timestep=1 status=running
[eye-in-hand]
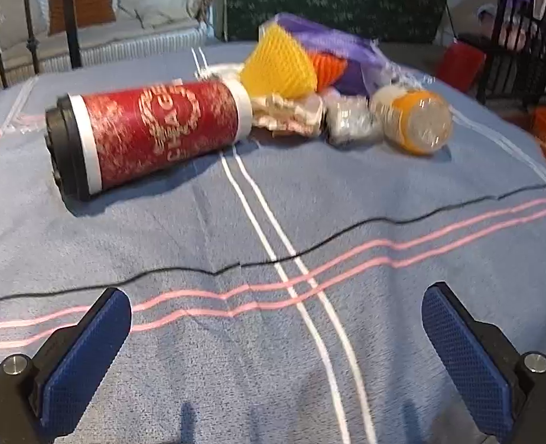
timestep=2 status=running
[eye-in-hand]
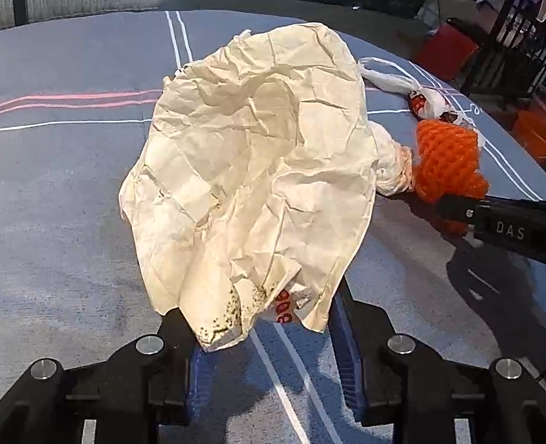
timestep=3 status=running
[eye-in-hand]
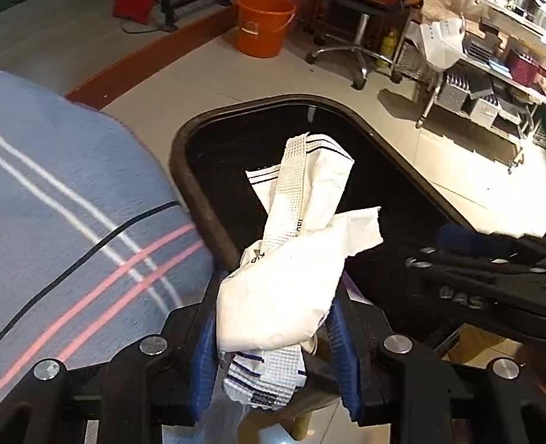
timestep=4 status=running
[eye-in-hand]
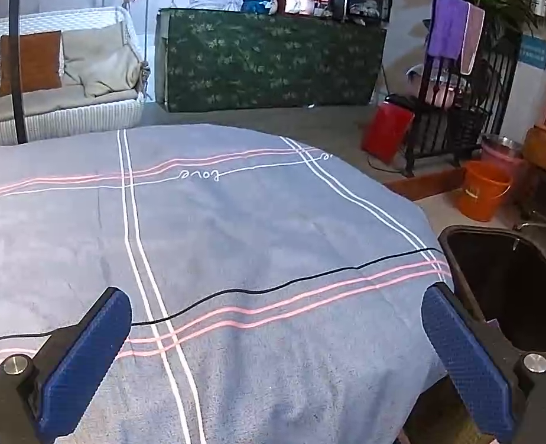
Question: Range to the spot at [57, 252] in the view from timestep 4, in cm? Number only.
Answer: 35.3

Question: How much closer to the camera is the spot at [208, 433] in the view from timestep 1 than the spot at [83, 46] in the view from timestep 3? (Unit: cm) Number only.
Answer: 114.1

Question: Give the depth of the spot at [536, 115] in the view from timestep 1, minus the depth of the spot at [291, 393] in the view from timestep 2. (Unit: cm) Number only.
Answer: 131.5

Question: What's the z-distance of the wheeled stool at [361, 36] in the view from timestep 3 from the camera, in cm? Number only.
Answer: 160.2

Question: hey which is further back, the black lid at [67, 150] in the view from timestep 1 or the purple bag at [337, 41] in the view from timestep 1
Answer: purple bag

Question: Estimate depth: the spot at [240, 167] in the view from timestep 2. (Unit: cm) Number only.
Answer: 11.1

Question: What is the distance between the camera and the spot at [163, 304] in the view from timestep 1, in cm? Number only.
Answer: 18.5

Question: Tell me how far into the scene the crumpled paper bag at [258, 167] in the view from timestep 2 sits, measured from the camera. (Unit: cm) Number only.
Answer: 10.8

